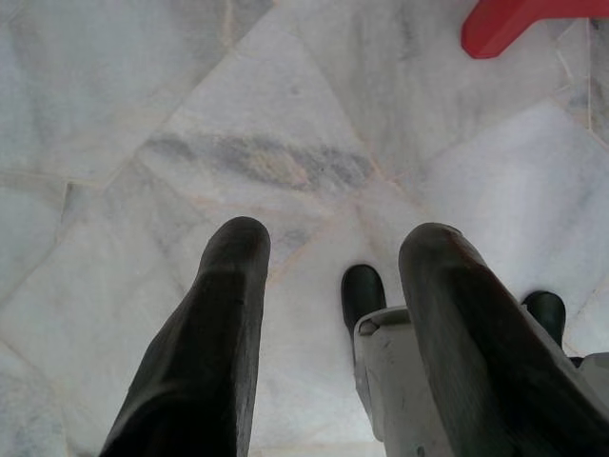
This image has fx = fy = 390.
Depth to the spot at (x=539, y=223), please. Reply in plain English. From the viewpoint of this photo, the spot at (x=539, y=223) is 0.646 m away.
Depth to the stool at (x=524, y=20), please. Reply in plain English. From the viewpoint of this photo, the stool at (x=524, y=20) is 0.554 m away.
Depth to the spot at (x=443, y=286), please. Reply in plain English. From the viewpoint of this photo, the spot at (x=443, y=286) is 0.075 m away.
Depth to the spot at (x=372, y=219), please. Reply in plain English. From the viewpoint of this photo, the spot at (x=372, y=219) is 0.651 m away.
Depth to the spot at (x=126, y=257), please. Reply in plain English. From the viewpoint of this photo, the spot at (x=126, y=257) is 0.669 m away.
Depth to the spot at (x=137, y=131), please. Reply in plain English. From the viewpoint of this photo, the spot at (x=137, y=131) is 0.671 m away.
